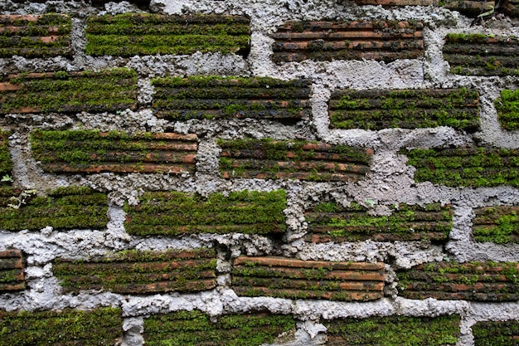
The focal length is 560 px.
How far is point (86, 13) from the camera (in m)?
0.752
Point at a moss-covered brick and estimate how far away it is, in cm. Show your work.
Pixel: (113, 152)
Edges: (31, 147), (195, 153)
Apparent span = √((195 - 31)² + (153 - 147)²) = 164 px
Physical span ≈ 21.9 cm
Depth = focal length · physical span / apparent span = 560 · 21.9 / 164 = 74.8 cm
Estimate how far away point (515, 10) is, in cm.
78.0
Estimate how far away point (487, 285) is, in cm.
77.6
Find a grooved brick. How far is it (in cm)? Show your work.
Pixel: (140, 272)
Edges: (54, 274), (215, 269)
Apparent span = √((215 - 54)² + (274 - 269)²) = 161 px
Physical span ≈ 21.6 cm
Depth = focal length · physical span / apparent span = 560 · 21.6 / 161 = 75.1 cm
